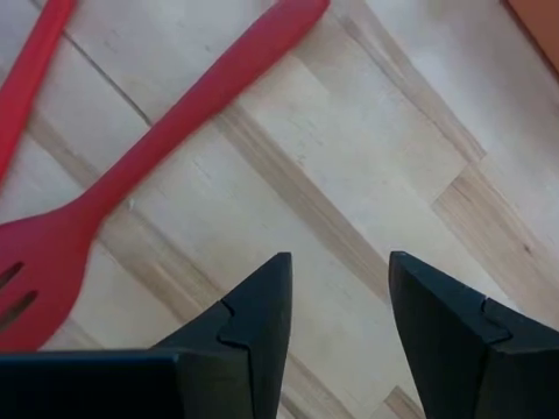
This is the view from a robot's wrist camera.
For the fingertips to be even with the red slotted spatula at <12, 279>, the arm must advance 4.7 cm.
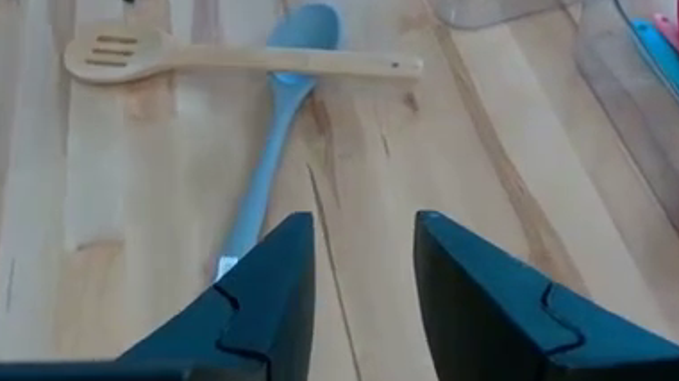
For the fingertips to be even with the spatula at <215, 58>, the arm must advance 34.4 cm.
